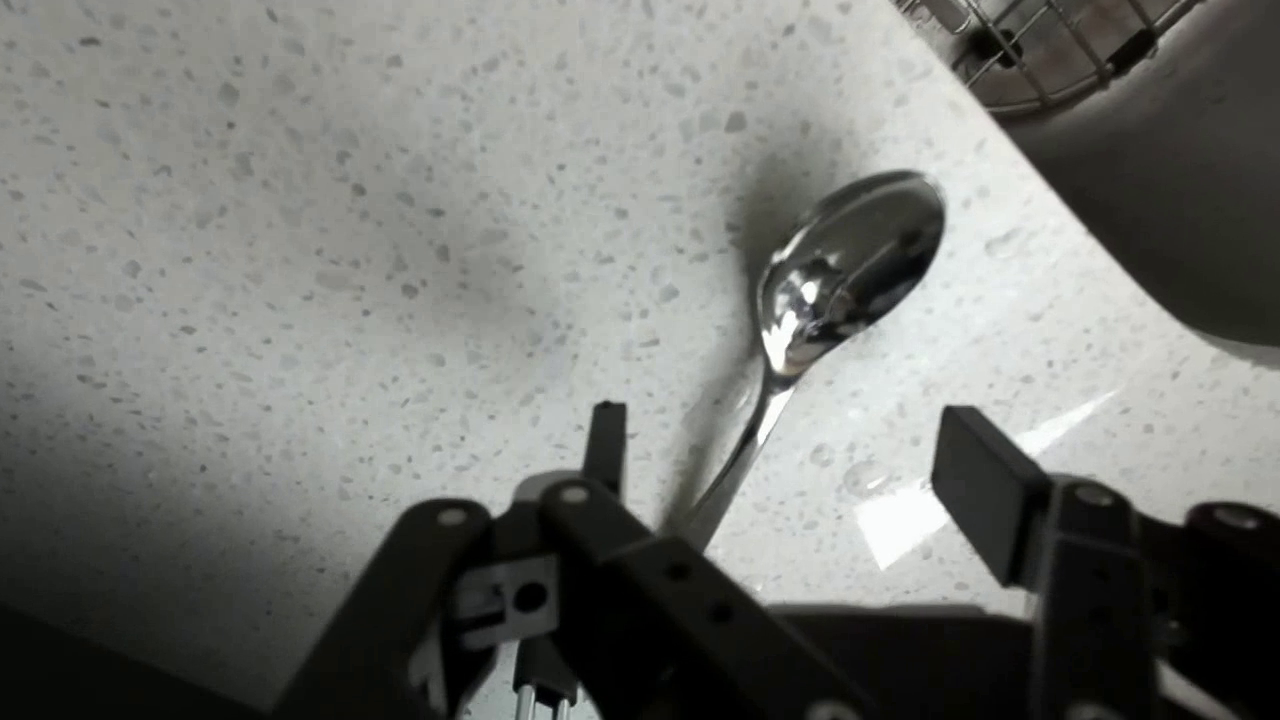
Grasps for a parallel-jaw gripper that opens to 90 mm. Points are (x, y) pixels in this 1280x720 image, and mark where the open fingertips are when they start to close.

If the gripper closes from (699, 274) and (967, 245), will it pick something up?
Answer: Yes

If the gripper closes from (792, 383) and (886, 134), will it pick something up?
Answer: No

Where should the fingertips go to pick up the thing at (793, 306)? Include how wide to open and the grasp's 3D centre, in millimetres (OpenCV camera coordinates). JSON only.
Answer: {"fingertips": [[684, 238], [911, 351]], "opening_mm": 63, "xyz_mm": [36, -15, 166]}

